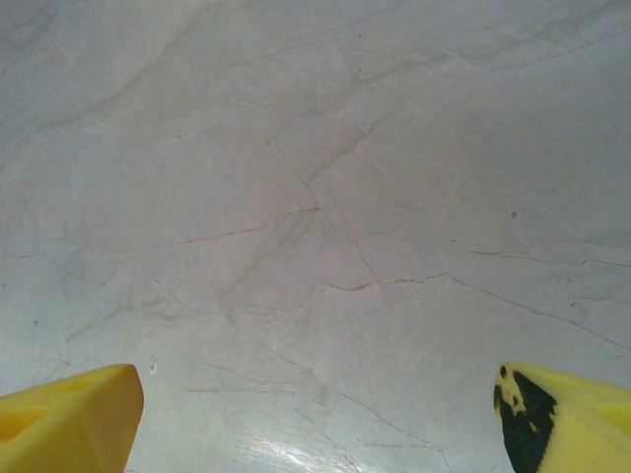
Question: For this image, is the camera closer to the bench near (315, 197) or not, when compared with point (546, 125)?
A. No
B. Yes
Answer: A. No

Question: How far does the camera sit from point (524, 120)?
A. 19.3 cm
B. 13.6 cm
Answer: A. 19.3 cm

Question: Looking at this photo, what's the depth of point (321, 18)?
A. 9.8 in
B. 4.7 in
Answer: A. 9.8 in

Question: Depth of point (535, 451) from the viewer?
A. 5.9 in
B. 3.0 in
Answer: B. 3.0 in

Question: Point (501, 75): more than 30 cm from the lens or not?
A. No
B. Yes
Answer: A. No

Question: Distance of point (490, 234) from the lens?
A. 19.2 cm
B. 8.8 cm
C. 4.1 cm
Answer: A. 19.2 cm

